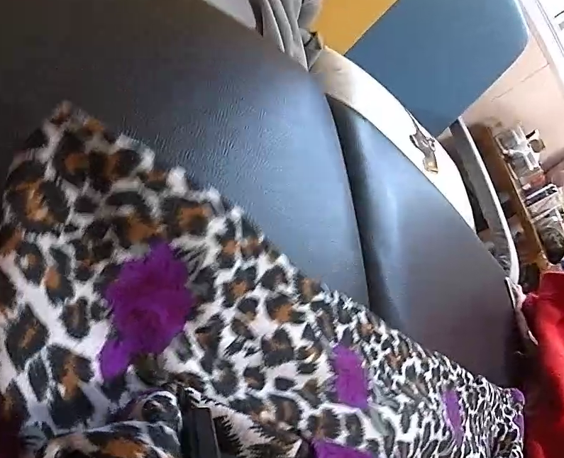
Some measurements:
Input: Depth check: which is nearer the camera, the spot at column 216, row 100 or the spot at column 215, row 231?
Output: spot at column 215, row 231
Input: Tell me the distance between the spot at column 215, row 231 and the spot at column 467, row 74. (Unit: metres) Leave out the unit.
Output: 1.040
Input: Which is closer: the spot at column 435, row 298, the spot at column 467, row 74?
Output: spot at column 435, row 298
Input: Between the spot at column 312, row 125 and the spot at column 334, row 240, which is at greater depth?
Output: spot at column 312, row 125
